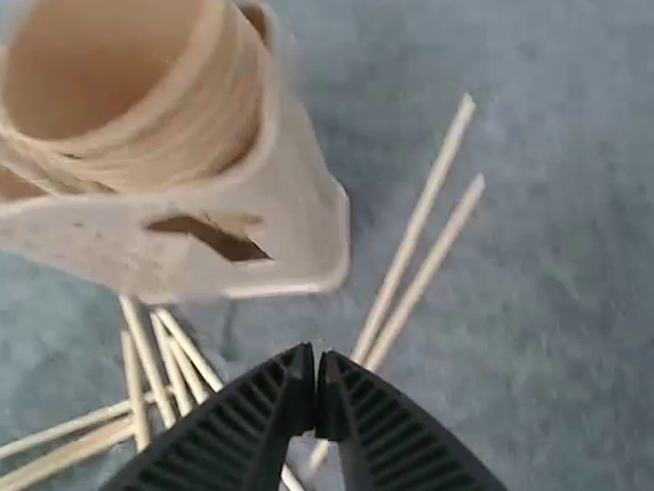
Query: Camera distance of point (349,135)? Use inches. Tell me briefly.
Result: About 14in.
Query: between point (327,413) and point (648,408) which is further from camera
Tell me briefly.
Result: That would be point (648,408).
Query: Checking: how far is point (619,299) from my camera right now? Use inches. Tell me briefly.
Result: The camera is 11in from point (619,299).
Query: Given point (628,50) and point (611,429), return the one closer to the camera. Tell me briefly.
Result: Pretty sure it's point (611,429).
